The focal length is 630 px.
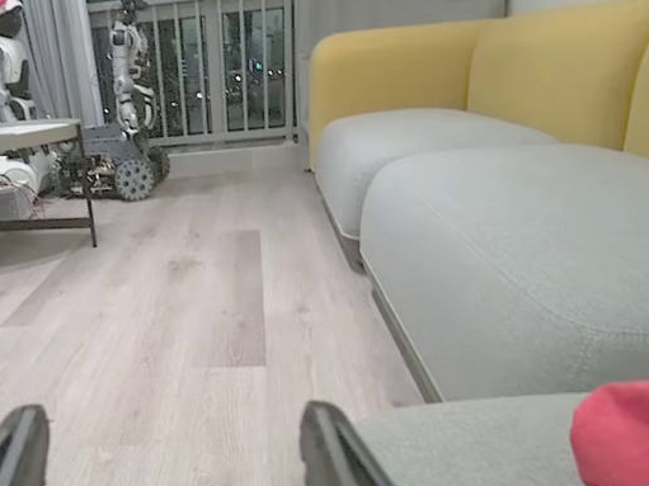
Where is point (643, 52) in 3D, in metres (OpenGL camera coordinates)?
(0.719, 0.432, -1.736)

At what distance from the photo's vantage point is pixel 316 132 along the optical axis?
2.97 meters

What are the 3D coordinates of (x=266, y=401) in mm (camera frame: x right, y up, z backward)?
(-106, -301, -1194)

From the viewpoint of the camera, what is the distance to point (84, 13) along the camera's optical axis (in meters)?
3.48

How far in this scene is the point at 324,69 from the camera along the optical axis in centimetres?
286.7

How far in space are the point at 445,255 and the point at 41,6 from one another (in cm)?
316.2

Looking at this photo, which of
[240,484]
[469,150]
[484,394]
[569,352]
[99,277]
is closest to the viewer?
[569,352]

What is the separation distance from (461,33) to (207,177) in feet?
4.78

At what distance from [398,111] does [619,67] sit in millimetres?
969

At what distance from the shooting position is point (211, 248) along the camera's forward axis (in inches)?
87.84

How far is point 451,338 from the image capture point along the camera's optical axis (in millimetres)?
959

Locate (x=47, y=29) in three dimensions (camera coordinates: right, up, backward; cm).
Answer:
(-150.4, 119.0, -341.1)

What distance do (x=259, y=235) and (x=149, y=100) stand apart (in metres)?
1.31

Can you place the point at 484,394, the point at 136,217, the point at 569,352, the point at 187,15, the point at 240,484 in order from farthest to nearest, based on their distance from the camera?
the point at 187,15 > the point at 136,217 > the point at 240,484 > the point at 484,394 > the point at 569,352

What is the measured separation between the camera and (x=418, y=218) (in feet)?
4.10

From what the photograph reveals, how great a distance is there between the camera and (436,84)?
284.9 centimetres

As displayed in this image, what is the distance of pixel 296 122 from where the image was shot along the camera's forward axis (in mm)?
3863

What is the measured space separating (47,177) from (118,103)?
599 mm

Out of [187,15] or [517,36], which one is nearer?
[517,36]

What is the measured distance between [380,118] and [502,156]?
1.00 m

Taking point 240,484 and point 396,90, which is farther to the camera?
point 396,90

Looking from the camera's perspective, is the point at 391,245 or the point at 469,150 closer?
the point at 391,245

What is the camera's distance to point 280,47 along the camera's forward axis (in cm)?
381.2
